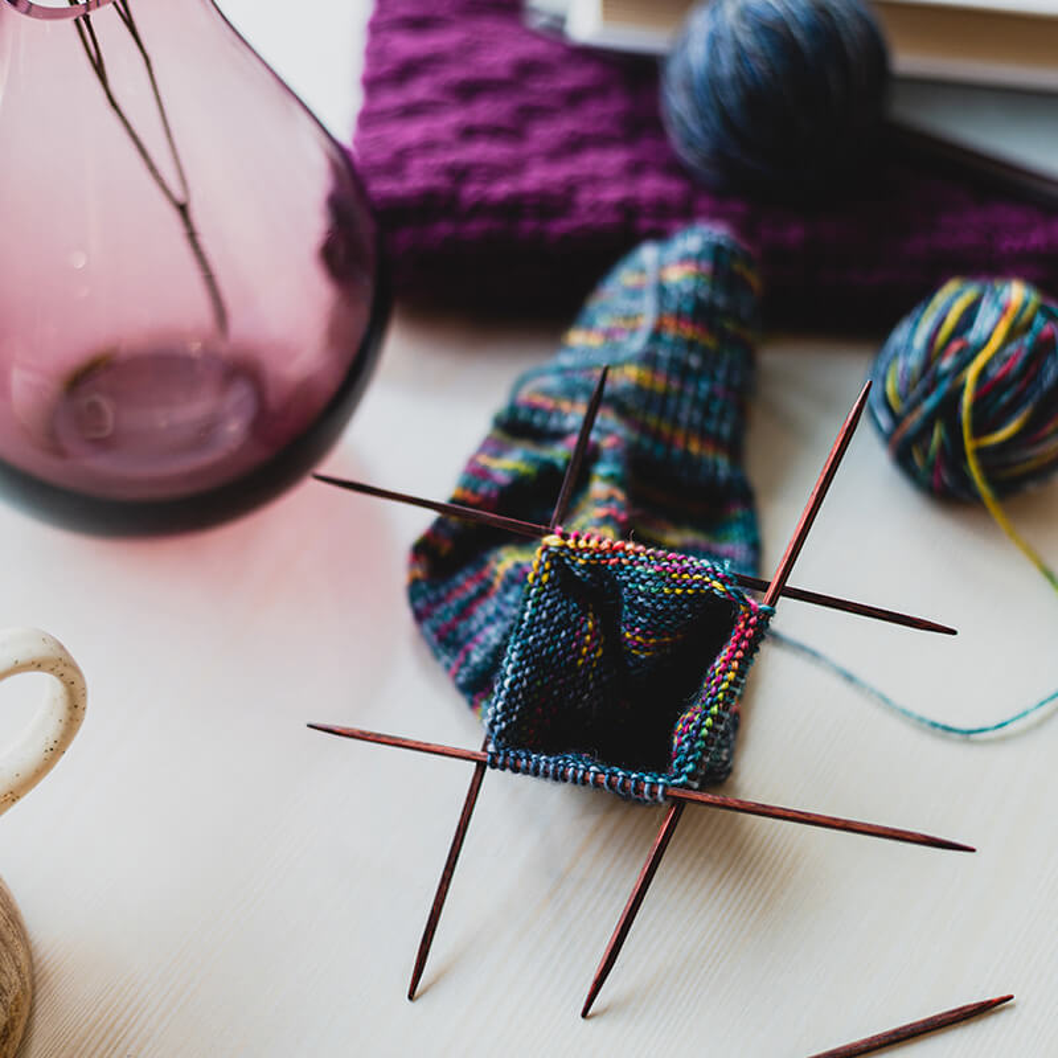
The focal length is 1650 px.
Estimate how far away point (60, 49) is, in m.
0.360
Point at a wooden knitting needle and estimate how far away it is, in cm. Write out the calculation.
Location: (672, 792)
Edges: (312, 724), (974, 851)
Apparent span = √((974 - 312)² + (851 - 724)²) = 674 px
Real span ≈ 14.8 cm
Depth = focal length · real span / apparent span = 1650 · 14.8 / 674 = 36.2 cm
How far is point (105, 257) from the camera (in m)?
0.385
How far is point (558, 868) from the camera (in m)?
0.400
